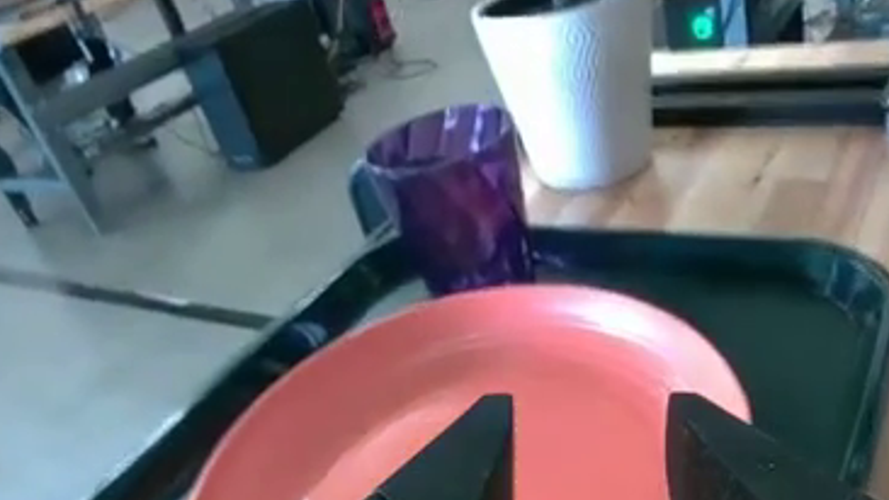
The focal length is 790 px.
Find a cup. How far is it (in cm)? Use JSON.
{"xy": [443, 168], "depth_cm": 43.8}
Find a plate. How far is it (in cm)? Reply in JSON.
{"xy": [574, 348], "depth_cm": 42.0}
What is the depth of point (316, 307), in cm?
52.3
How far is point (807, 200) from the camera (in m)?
0.53
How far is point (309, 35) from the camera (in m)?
3.71
